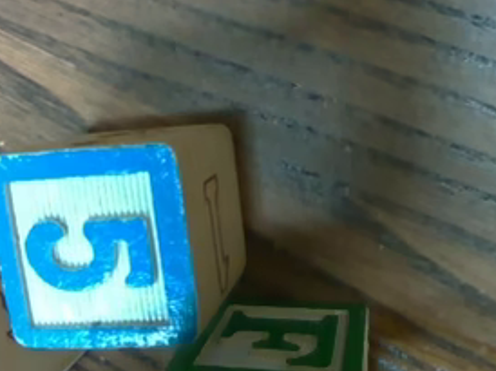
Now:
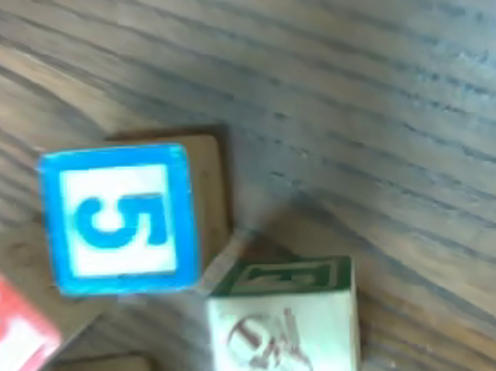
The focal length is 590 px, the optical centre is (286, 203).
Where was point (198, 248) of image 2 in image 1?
[197, 289]
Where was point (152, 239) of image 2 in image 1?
[134, 277]
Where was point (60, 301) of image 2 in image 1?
[19, 351]
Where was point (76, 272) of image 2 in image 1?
[34, 318]
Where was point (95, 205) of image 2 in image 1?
[54, 229]
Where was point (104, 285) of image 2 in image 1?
[71, 335]
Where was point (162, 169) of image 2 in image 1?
[144, 180]
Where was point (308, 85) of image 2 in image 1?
[352, 52]
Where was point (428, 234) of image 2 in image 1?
out of view
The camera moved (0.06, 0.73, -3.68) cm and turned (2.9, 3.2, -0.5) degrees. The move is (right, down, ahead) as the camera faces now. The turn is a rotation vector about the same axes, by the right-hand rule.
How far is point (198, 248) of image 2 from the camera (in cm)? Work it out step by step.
In image 1: (197, 289)
Lens distortion: small
With the camera's turn undone = (197, 289) rotated by (-2.9, -3.2, 0.5) degrees = (161, 320)
Shift in y = 320 - 248 = 72 px
Pixels from centre = 320 - 203 = 117 px
Depth = (focal length * move down - pixels from centre * move ahead) / shift = (590 * 0.73 - 117 * (-3.68)) / 72 = (430.7 - (-430.56)) / 72 = 861.26 / 72 = 12.0 cm
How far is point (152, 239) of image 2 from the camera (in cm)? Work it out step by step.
In image 1: (134, 277)
Lens distortion: small
With the camera's turn undone = (134, 277) rotated by (-2.9, -3.2, 0.5) degrees = (96, 308)
Shift in y = 308 - 239 = 69 px
Pixels from centre = 308 - 203 = 105 px
Depth = (focal length * move down - pixels from centre * move ahead) / shift = (590 * 0.73 - 105 * (-3.68)) / 69 = (430.7 - (-386.4)) / 69 = 817.1 / 69 = 11.8 cm
